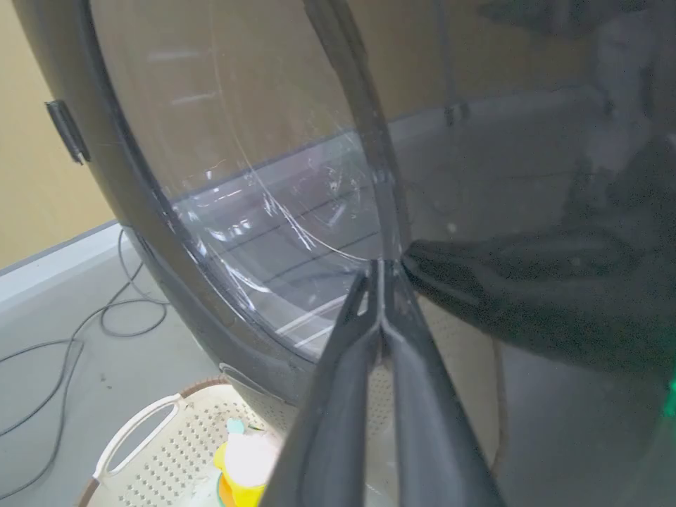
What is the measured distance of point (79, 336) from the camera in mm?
783

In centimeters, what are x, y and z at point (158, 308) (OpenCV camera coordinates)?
(-40.6, 12.5, 82.8)

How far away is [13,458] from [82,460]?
4.95 inches

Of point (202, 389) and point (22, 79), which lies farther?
point (22, 79)

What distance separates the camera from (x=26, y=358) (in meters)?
0.749

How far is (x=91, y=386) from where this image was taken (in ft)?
2.228

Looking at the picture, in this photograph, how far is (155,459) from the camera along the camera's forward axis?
0.454 metres

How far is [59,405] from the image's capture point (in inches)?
25.72

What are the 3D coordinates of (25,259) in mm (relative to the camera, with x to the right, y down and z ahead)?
(-761, 15, 896)

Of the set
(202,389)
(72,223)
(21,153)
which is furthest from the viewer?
(72,223)

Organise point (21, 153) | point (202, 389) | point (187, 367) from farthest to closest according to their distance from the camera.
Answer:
point (21, 153), point (187, 367), point (202, 389)

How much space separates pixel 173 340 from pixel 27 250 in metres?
0.479

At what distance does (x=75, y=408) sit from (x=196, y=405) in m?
0.327

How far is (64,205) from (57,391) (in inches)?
18.63

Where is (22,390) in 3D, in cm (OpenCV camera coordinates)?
(-59.5, 25.9, 68.8)

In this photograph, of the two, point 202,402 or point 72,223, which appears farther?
point 72,223

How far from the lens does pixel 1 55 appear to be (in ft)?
2.366

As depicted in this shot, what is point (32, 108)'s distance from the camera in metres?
0.794

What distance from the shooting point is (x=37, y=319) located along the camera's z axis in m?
0.840

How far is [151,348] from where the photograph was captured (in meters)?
0.736

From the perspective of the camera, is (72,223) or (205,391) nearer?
(205,391)

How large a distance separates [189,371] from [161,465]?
22.8cm

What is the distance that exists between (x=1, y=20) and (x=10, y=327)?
64.5 centimetres
